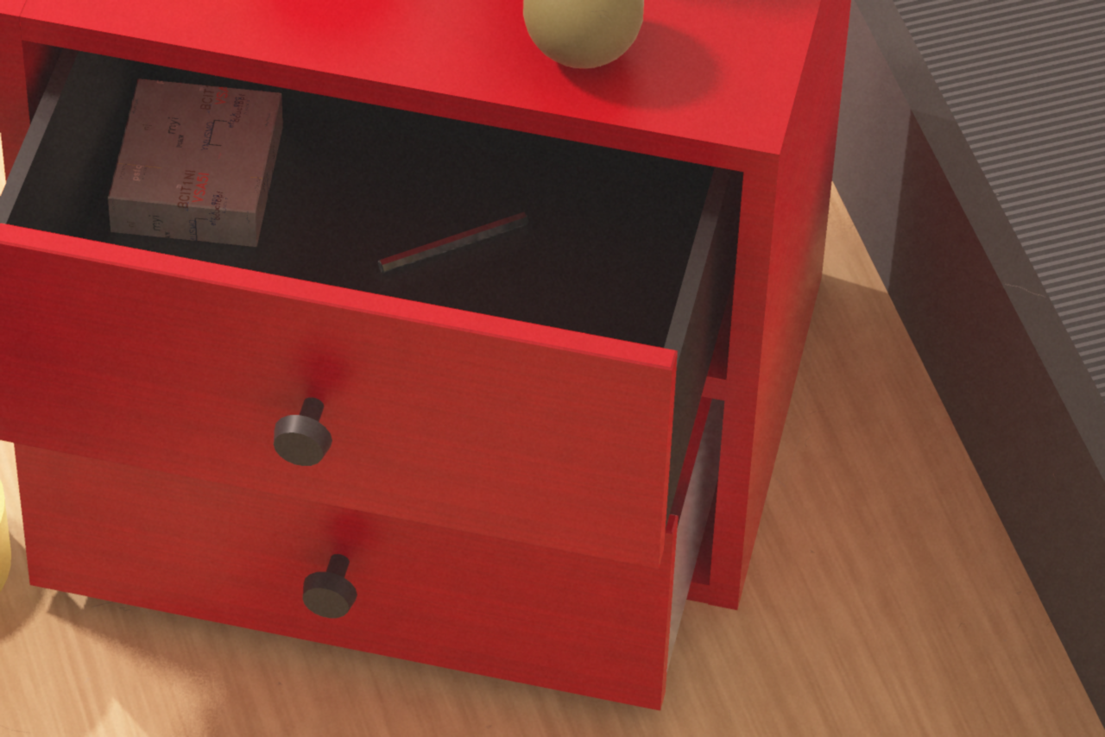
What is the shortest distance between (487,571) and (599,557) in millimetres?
63

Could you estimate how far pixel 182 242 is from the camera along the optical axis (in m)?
2.18

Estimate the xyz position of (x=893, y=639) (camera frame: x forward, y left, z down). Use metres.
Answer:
(2.263, -0.179, 0.142)

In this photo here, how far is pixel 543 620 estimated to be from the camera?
2173 millimetres

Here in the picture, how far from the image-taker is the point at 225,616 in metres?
2.23

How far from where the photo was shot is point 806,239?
226.4cm

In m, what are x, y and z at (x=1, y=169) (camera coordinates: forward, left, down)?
(2.464, 0.315, -0.114)

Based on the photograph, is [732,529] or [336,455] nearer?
[336,455]

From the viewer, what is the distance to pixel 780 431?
2.34 m

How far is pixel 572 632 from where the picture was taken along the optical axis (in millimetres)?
2174

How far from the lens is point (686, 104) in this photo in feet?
6.64

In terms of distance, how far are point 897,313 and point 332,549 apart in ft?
1.33

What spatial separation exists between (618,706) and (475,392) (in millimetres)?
302

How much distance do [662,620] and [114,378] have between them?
12.14 inches

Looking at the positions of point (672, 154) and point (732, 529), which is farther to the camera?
point (732, 529)

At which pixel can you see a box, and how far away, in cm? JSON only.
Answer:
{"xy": [196, 162], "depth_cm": 218.1}

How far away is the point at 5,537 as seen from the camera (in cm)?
225.7
